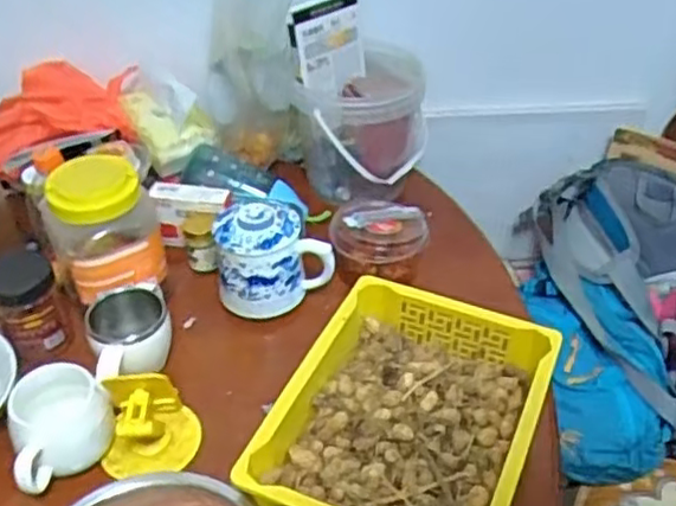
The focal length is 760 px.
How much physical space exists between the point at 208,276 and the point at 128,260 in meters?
0.106

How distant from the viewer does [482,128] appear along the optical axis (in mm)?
1144

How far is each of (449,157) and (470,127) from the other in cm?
6.1

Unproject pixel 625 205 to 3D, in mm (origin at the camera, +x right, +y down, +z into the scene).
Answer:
(401, -66, 1042)

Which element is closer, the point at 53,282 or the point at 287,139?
the point at 53,282

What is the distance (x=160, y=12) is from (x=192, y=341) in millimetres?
424

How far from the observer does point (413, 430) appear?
66.9 centimetres

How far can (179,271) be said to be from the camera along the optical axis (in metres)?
0.928

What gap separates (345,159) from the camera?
3.162 ft

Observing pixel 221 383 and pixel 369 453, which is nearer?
pixel 369 453

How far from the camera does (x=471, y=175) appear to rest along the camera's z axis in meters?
1.213

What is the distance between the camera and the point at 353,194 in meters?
1.016

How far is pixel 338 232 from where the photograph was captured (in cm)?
89.2

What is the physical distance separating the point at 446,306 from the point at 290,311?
0.693ft

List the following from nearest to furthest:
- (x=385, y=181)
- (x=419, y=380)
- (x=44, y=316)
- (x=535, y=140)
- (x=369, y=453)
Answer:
(x=369, y=453) < (x=419, y=380) < (x=44, y=316) < (x=385, y=181) < (x=535, y=140)

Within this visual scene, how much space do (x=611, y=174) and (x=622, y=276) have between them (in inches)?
5.87

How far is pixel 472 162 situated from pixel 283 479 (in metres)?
0.689

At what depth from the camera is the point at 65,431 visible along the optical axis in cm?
71.7

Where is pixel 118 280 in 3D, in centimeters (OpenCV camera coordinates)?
(-23.9, 3.0, 83.6)

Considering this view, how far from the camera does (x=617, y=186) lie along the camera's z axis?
1045 millimetres

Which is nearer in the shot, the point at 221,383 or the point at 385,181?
the point at 221,383

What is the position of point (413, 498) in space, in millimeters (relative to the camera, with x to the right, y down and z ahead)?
(62, 201, 624)

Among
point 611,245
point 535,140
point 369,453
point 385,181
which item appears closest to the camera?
point 369,453
